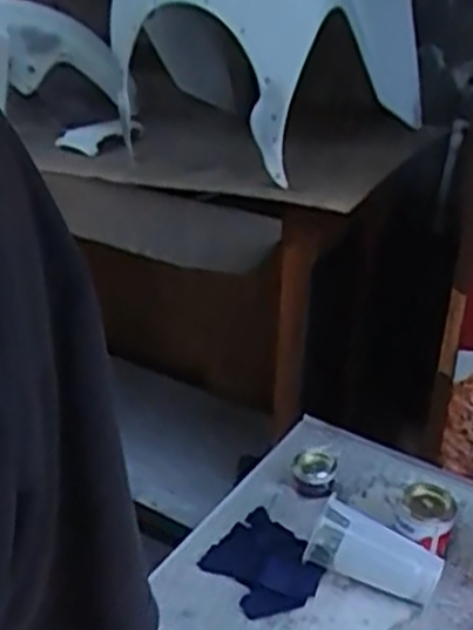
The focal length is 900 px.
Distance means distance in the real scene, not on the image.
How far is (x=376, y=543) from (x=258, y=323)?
0.787m

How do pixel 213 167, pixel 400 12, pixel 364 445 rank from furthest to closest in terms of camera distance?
1. pixel 213 167
2. pixel 400 12
3. pixel 364 445

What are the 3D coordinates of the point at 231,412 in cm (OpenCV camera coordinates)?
(-1.1, 22.7, 208.4)

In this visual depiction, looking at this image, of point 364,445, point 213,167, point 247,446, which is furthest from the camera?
point 247,446

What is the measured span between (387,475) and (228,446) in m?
0.866

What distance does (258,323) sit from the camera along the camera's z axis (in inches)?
69.83

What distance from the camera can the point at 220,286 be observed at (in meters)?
1.862

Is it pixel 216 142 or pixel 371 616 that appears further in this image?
pixel 216 142

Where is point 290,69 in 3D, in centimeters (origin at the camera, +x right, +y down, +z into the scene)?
(7.8, -35.2, 131.8)

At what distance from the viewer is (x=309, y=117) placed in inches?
53.68

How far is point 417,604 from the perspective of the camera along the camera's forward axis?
1.020 meters

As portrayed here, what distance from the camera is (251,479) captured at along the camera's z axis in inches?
47.51

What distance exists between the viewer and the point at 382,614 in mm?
1017

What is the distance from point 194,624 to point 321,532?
0.187 m

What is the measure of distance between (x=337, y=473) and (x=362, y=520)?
0.197 m

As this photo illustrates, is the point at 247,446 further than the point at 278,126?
Yes

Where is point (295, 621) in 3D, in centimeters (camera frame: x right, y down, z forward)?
(6.7, 34.7, 100.2)

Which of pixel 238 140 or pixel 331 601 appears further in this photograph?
pixel 238 140

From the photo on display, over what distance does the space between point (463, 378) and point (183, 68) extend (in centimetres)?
73.2

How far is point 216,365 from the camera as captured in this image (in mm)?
2075

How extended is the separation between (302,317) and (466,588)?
2.509 feet

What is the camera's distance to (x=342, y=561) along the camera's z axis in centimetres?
105.5

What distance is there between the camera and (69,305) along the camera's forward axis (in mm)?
354
